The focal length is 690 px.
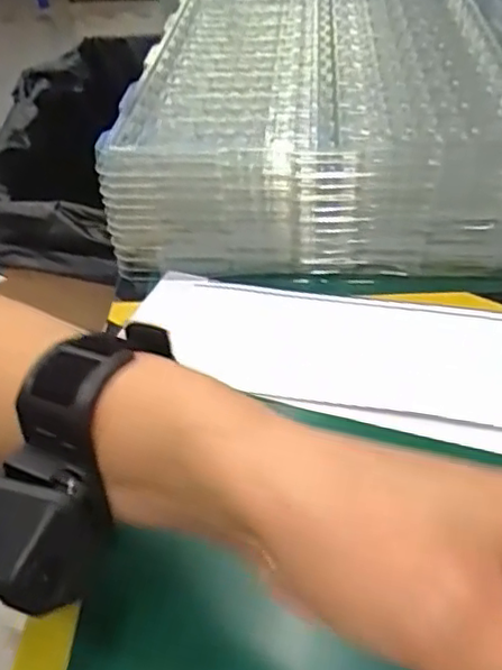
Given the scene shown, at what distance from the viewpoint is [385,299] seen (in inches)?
16.36

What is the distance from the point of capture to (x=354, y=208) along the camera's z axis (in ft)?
1.307

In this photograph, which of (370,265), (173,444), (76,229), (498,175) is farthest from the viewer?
(76,229)

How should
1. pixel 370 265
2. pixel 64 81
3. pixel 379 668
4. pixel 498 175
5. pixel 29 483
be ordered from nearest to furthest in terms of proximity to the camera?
pixel 29 483 < pixel 379 668 < pixel 498 175 < pixel 370 265 < pixel 64 81

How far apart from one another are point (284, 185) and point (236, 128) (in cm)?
5.6

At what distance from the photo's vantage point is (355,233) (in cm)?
41.0

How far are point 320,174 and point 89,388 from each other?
21.6 cm

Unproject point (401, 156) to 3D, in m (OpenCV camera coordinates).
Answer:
(0.084, -0.100, 0.379)

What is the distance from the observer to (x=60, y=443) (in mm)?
230

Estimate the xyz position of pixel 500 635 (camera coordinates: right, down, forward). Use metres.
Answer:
(0.055, 0.067, 0.152)

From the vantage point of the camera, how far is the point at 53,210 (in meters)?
0.759

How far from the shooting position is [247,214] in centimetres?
41.3

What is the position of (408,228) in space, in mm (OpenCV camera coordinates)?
(93, -63, 403)

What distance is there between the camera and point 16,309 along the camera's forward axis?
0.881 ft

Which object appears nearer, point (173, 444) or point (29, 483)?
point (173, 444)

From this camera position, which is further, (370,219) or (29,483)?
(370,219)

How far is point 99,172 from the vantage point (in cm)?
39.4

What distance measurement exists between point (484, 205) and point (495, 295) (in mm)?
55

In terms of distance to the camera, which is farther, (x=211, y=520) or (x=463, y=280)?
(x=463, y=280)

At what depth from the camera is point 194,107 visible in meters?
0.462

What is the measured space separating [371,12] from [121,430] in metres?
0.496

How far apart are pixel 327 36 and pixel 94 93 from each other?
2.243ft

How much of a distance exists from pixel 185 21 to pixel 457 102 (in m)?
0.271
